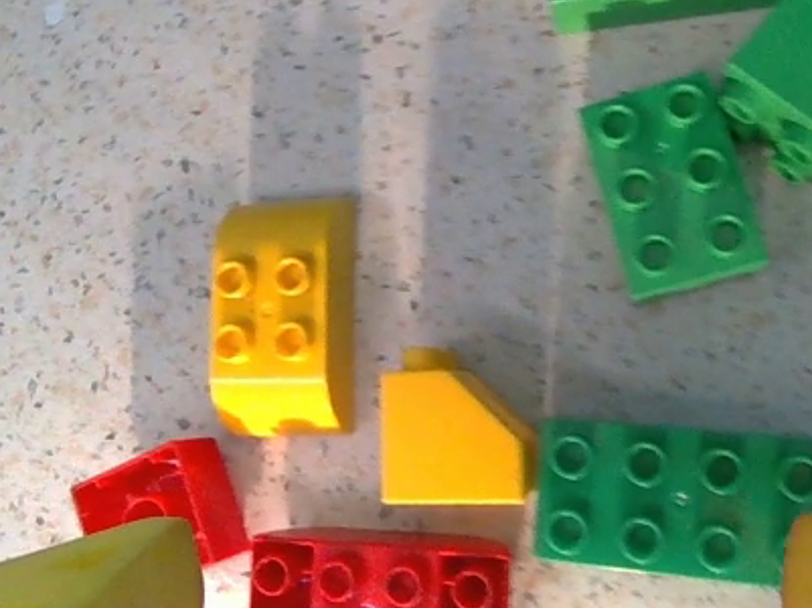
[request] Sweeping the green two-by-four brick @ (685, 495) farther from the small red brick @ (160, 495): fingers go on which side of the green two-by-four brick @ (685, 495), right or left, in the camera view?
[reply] left
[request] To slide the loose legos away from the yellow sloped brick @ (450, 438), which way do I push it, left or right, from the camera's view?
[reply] right
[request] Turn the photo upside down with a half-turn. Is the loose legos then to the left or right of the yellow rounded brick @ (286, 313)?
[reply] left
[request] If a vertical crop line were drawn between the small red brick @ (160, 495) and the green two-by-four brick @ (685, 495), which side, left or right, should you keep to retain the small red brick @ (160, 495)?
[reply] left
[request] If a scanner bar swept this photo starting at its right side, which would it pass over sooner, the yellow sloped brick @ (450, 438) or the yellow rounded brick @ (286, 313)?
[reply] the yellow sloped brick
